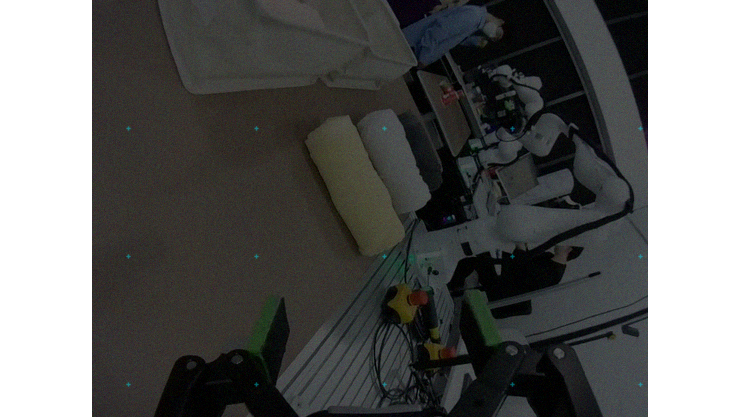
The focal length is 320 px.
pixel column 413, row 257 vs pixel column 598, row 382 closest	Pixel column 413, row 257.
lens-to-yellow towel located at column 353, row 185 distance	450 millimeters.
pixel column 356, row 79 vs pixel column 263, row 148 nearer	Pixel column 263, row 148.
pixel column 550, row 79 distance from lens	3595 millimeters.
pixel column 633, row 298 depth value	2063 millimeters.
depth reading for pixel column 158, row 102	261 millimeters.
